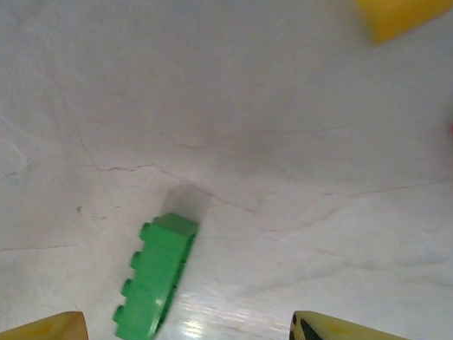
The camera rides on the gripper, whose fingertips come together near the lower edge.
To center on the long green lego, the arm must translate left.
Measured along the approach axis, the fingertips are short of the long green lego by 0.062 meters.
